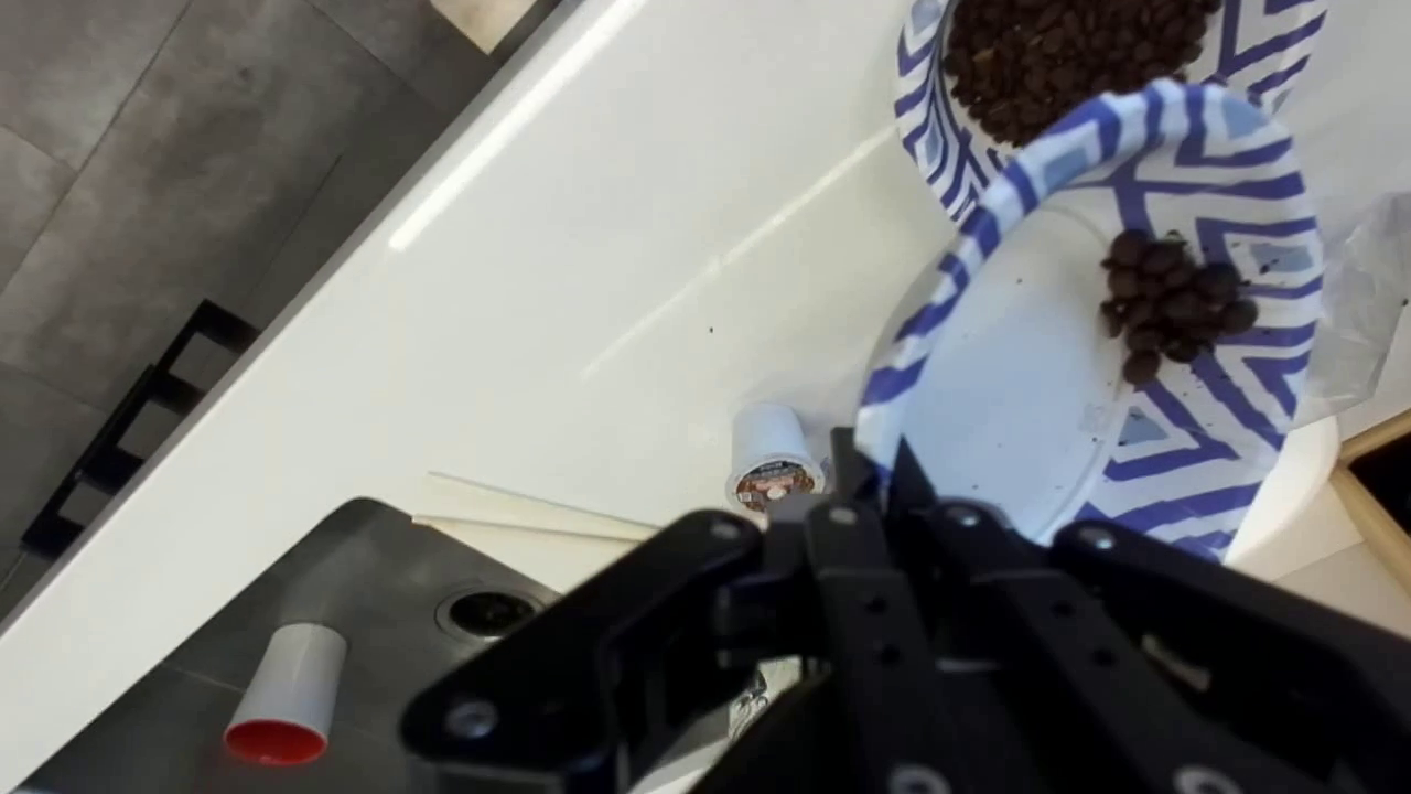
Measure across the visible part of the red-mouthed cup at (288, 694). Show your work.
Actual size ≈ 8.3 cm
Opposite edges: (253, 677), (332, 716)
Apparent size = √((332 - 253)² + (716 - 677)²) = 88 px
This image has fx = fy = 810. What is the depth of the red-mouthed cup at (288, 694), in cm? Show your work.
Distance = focal length × actual size / apparent size = 810 × 8.3 / 88 = 76.4 cm
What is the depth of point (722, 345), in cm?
40.5
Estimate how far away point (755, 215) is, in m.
0.357
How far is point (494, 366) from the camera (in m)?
0.405
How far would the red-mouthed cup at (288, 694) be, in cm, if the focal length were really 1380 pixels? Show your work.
Distance = focal length × actual size / apparent size = 1380 × 8.3 / 88 = 130.2 cm
